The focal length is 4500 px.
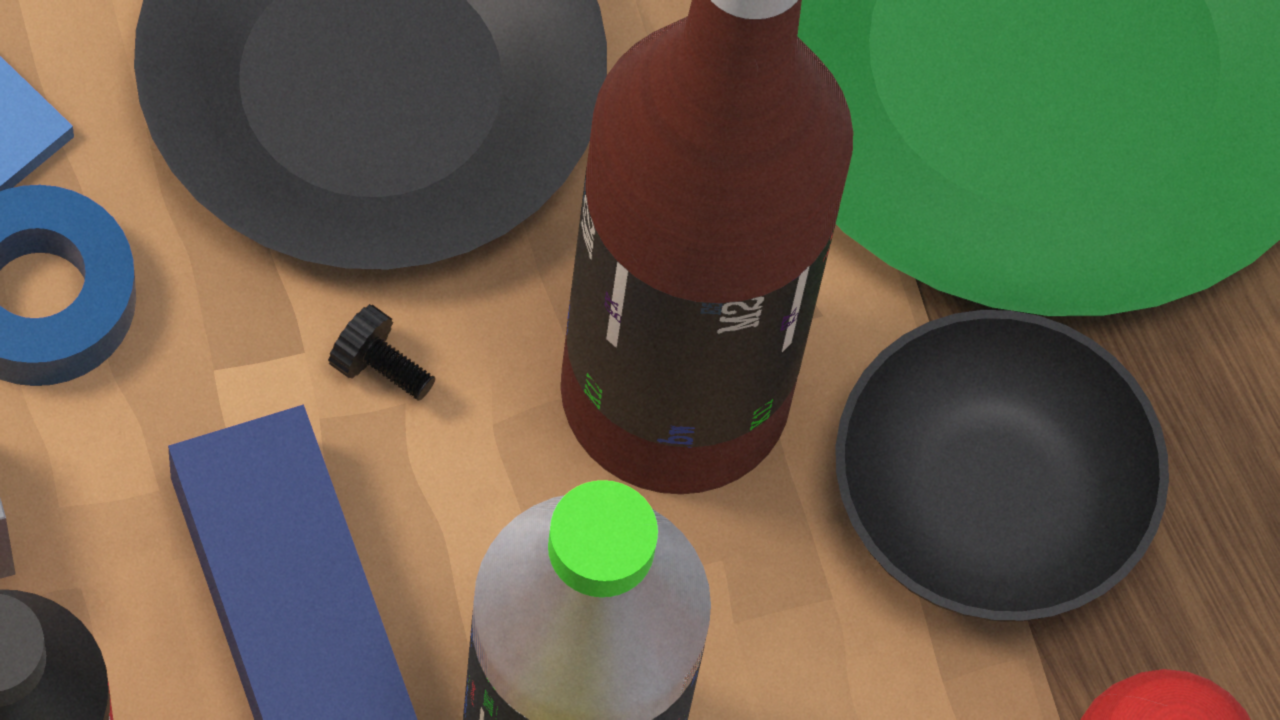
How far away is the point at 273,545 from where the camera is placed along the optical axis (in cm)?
141.3

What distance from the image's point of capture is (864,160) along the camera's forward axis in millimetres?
1499

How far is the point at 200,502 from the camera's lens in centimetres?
141.7

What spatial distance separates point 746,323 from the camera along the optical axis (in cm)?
133.9

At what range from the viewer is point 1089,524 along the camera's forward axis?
145.7 centimetres

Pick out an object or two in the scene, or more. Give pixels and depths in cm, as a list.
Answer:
- bolt (377, 353): 145.5 cm

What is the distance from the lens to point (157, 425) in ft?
4.778

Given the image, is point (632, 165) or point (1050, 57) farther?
point (1050, 57)

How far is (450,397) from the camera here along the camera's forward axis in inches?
57.76

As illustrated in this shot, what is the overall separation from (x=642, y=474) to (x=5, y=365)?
0.208 metres

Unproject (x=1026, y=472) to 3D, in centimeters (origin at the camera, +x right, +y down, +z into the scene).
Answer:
(12.6, 3.7, 146.5)

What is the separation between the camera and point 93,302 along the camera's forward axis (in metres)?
1.451

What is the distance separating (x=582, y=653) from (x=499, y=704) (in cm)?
5.0

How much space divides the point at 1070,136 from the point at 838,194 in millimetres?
234

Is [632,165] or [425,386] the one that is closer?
[632,165]

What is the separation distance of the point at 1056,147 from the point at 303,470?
0.283 metres

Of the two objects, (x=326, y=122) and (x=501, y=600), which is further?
(x=326, y=122)

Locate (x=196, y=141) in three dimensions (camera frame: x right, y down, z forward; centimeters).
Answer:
(-14.6, -7.2, 148.1)
